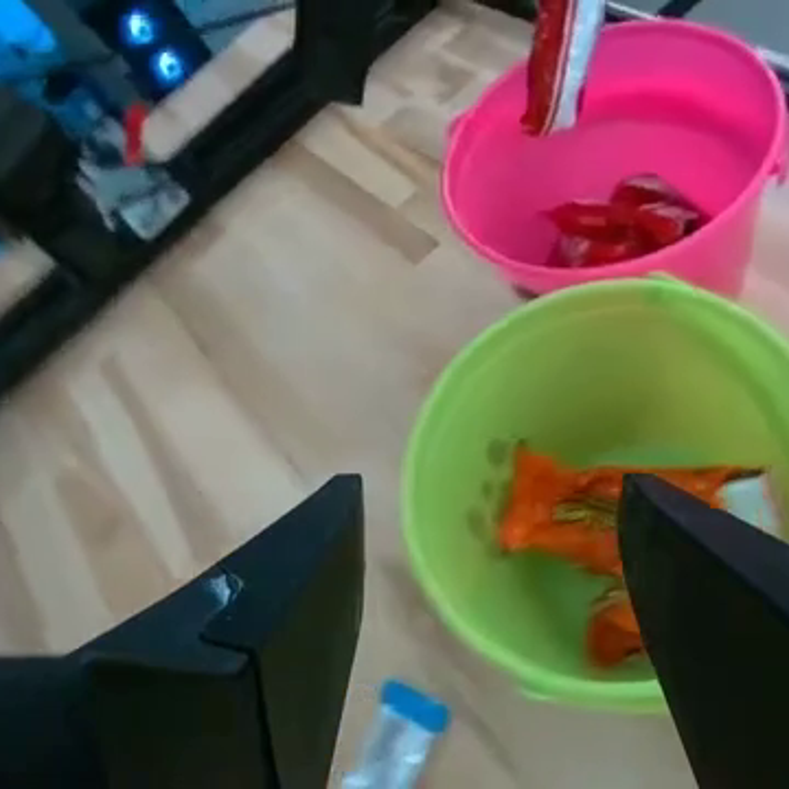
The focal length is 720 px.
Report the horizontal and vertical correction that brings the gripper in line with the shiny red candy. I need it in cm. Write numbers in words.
Right by four centimetres, then up by eight centimetres.
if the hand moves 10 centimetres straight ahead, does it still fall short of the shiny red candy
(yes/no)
Yes.
